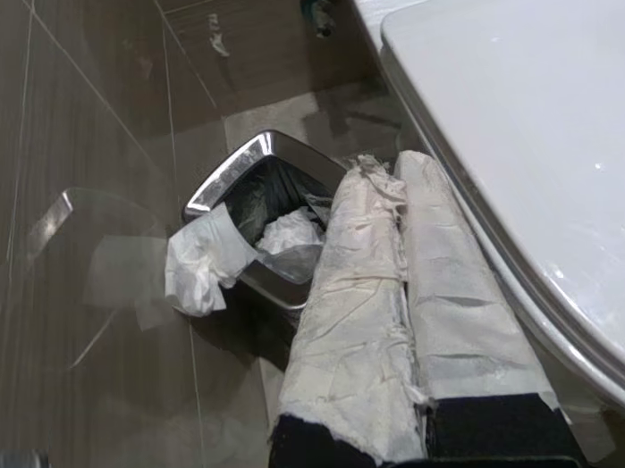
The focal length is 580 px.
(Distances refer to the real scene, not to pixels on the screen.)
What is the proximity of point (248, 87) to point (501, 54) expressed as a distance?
0.667 meters

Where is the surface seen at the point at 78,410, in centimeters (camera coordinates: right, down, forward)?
(-15.9, 11.9, 41.0)

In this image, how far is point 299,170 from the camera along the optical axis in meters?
0.722

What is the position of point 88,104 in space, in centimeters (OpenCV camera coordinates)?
(-20.8, -12.2, 54.6)

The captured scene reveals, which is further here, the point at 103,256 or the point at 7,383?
the point at 103,256

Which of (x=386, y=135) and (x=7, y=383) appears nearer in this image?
(x=7, y=383)

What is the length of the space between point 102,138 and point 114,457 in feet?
0.938

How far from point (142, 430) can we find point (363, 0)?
0.488m

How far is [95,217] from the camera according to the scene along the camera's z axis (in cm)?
50.7

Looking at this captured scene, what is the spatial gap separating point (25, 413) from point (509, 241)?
1.152 ft

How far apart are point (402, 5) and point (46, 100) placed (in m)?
0.367

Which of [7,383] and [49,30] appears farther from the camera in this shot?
[49,30]

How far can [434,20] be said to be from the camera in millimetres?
554

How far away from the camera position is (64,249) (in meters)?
0.443

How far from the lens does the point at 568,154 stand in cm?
46.5

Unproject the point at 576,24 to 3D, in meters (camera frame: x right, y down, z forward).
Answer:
(0.240, -0.191, 0.514)

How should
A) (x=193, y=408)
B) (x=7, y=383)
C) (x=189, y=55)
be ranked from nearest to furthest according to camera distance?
(x=7, y=383) → (x=193, y=408) → (x=189, y=55)

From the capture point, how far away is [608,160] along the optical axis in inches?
17.95

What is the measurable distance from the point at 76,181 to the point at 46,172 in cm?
4.7

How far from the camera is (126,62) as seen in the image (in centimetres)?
68.5

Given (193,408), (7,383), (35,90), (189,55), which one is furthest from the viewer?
(189,55)

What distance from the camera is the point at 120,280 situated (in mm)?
526

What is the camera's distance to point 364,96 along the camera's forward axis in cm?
110.0
